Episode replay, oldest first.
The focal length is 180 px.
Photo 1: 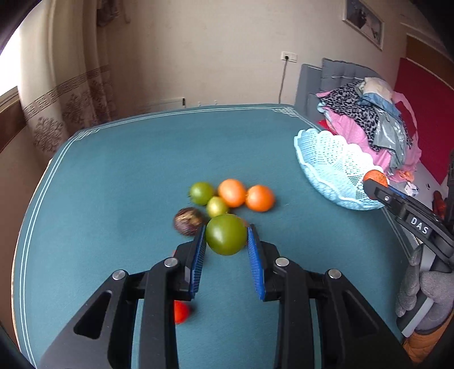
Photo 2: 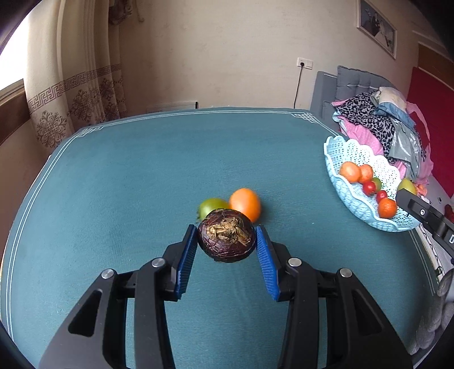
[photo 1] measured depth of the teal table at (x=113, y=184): 10.4 inches
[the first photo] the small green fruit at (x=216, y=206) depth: 9.0 inches
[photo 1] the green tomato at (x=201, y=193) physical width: 1.3 inches
